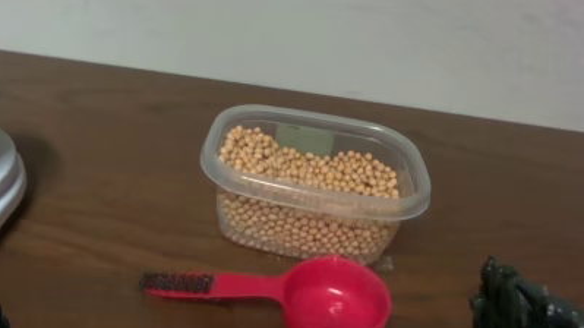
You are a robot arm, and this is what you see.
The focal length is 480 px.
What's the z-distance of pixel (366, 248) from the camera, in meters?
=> 0.342 m
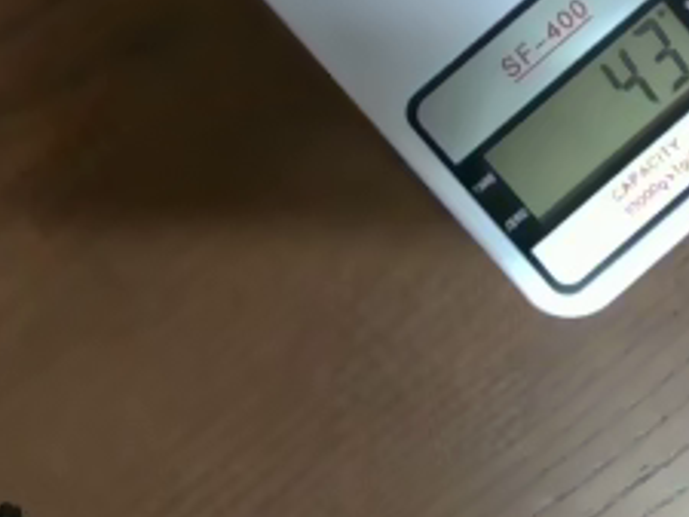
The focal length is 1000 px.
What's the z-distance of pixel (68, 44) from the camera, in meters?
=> 0.247 m
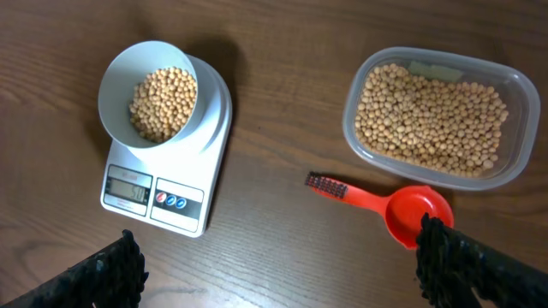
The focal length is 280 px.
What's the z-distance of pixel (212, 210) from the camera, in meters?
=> 0.359 m
